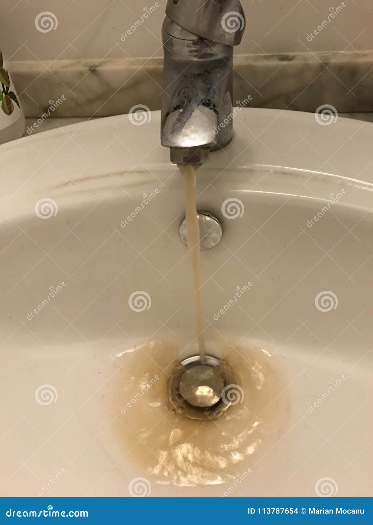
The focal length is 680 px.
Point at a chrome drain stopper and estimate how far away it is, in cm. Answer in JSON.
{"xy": [200, 387], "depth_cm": 65.0}
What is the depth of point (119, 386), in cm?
64.7
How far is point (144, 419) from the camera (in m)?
0.629
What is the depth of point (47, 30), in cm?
65.2
